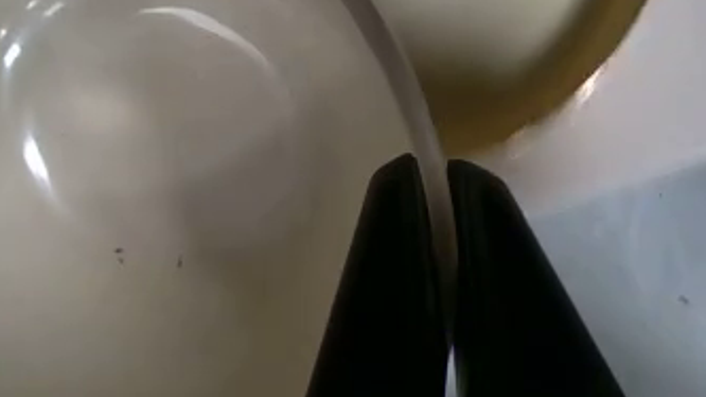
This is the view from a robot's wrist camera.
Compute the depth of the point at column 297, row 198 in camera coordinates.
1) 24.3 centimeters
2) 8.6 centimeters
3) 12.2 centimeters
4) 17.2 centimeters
4) 17.2 centimeters
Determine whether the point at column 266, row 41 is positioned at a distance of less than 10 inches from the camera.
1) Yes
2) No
1) Yes
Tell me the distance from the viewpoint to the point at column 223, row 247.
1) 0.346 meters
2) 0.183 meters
2) 0.183 meters
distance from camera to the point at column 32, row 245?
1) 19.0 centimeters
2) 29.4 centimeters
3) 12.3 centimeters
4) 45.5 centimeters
1) 19.0 centimeters
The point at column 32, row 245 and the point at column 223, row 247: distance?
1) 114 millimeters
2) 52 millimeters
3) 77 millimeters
2) 52 millimeters
